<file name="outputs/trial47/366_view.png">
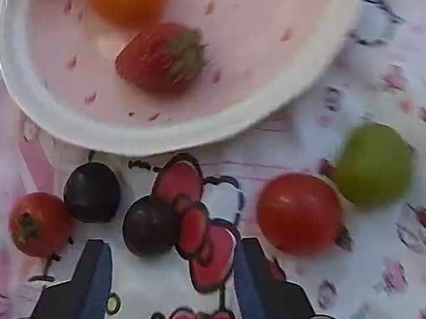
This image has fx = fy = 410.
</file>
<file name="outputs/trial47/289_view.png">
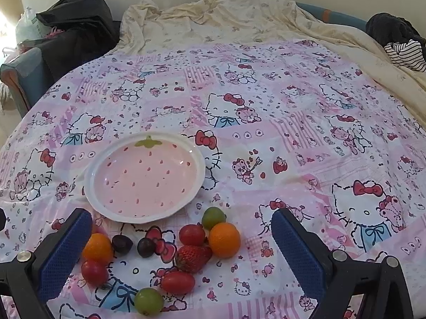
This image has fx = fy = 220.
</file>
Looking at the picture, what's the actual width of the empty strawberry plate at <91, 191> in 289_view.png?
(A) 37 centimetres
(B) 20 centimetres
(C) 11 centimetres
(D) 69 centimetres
B

